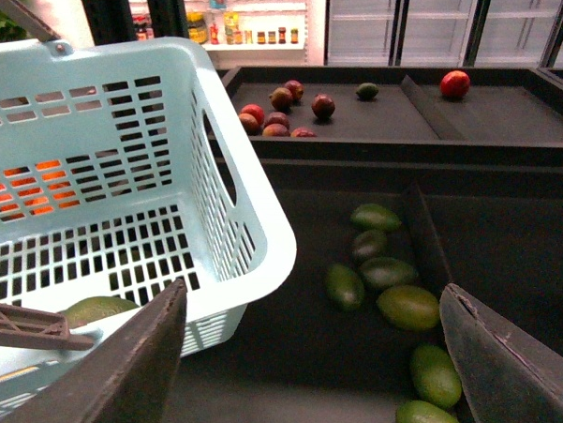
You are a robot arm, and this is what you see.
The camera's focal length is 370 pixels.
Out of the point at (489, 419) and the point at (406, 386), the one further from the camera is the point at (406, 386).
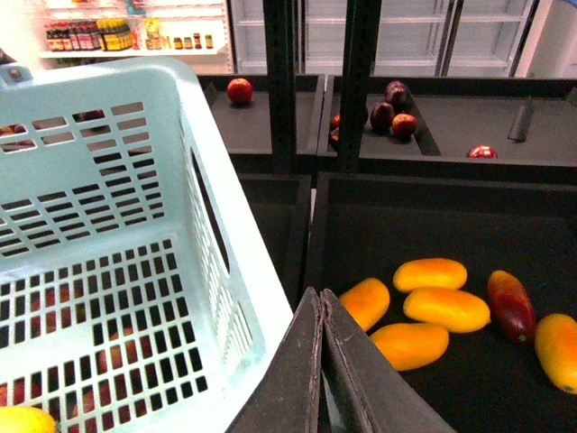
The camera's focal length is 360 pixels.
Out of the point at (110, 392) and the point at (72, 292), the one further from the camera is the point at (72, 292).
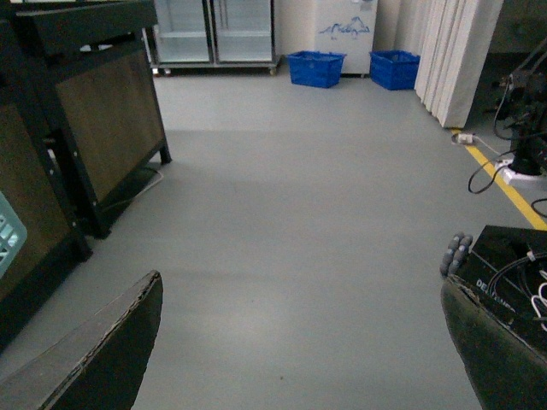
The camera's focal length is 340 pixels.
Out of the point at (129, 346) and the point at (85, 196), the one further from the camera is the point at (85, 196).
